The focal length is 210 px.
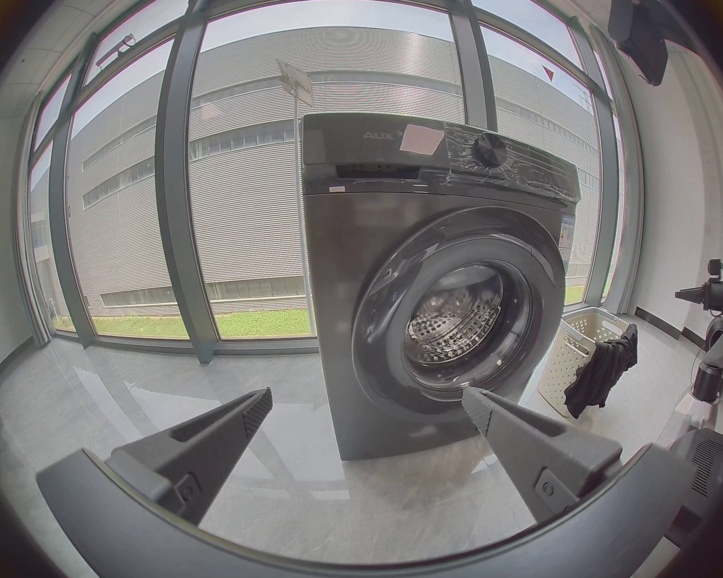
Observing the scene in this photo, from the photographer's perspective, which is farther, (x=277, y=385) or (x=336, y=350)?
(x=277, y=385)

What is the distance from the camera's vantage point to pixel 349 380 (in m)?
0.38

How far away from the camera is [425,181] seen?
0.890ft

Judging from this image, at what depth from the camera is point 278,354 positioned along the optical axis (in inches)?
40.95

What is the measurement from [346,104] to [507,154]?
81.1 centimetres

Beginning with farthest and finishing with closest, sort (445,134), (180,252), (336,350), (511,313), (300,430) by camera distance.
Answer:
(180,252) > (300,430) > (511,313) > (336,350) > (445,134)

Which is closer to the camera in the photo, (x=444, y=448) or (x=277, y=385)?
(x=444, y=448)

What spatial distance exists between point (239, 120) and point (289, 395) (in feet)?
4.11

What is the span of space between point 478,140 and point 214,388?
121.7cm

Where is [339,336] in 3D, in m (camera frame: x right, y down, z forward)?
(-0.039, 0.082, 0.350)

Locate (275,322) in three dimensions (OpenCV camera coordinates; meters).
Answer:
(-0.469, 0.184, 1.066)

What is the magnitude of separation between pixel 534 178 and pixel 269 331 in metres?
1.23

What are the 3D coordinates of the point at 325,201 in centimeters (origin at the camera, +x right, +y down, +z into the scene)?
(-5.1, -12.3, 27.3)

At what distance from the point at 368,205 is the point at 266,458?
2.510ft

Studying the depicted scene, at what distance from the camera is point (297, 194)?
0.86 meters

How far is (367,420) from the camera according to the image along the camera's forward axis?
43.5 cm

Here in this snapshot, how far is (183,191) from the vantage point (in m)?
0.74

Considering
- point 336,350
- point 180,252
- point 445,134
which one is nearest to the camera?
point 445,134

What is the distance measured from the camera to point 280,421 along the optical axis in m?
0.65

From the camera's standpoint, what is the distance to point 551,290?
33.7cm

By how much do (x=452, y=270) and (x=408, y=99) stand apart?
948 mm

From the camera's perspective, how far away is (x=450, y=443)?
0.54 metres
